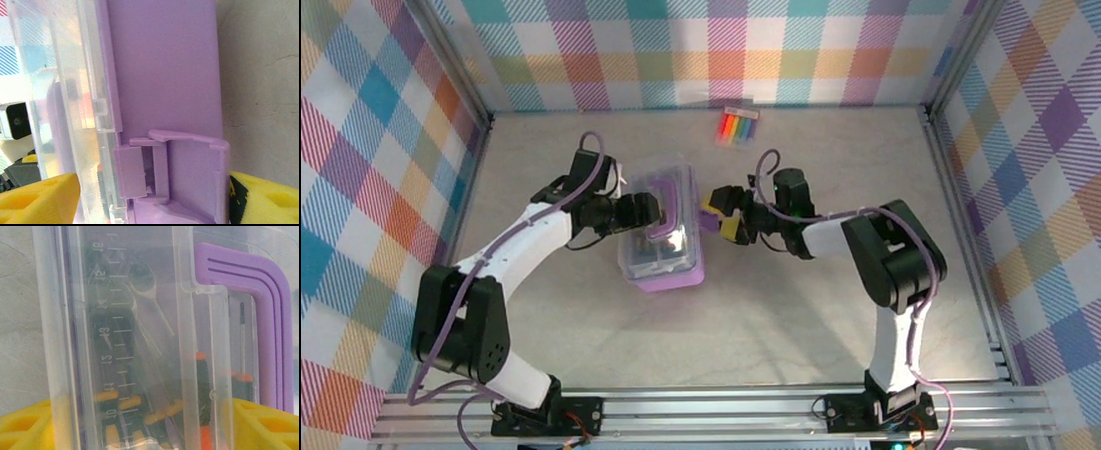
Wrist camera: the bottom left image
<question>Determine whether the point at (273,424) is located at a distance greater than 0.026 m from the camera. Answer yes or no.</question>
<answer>Yes.</answer>
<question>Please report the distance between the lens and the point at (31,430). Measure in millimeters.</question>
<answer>62 mm.</answer>
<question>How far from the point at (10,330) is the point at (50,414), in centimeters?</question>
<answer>11.6 cm.</answer>
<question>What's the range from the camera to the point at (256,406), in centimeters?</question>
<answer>7.9 cm.</answer>
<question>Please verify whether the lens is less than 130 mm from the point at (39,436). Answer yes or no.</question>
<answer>Yes.</answer>
